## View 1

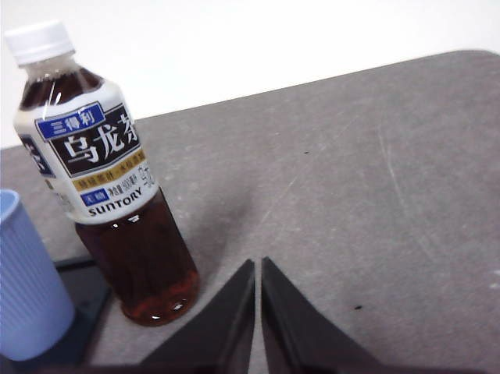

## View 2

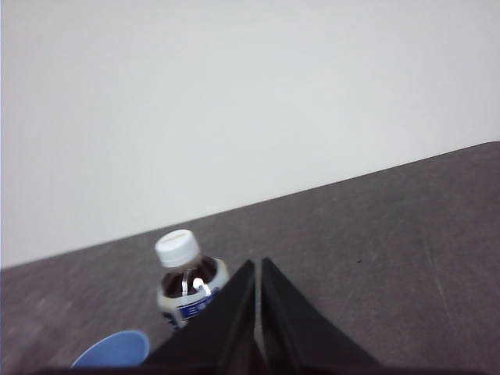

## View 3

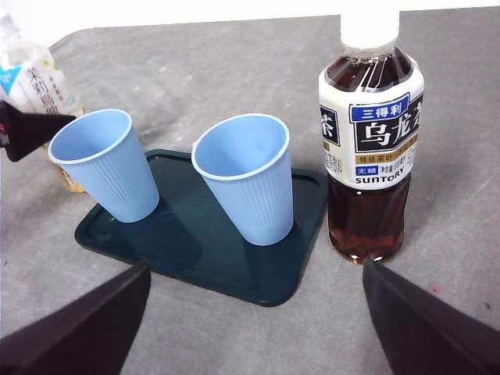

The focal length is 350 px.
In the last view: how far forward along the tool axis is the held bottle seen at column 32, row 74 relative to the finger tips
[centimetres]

26.2cm

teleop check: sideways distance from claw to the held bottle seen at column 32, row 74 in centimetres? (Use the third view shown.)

22.2cm left

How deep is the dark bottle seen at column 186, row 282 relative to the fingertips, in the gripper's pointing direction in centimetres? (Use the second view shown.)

11.9cm

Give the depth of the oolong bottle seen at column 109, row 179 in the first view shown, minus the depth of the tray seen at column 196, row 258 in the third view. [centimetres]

-14.5cm

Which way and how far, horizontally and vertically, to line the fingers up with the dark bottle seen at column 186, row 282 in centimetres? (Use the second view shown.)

5.4cm left, 9.3cm down

